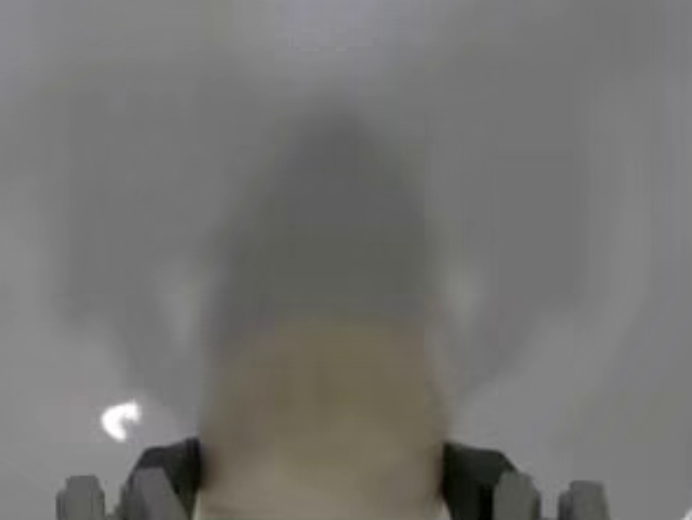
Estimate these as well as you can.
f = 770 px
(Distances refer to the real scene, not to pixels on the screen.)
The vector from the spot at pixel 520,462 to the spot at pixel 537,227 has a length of 7.8 cm.
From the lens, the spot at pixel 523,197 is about 25.8 cm away.
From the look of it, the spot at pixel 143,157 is 24.1 cm from the camera.
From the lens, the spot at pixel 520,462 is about 25.9 cm away.
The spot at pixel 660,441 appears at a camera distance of 26.3 cm.
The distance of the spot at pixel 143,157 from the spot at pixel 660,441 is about 19.3 cm.
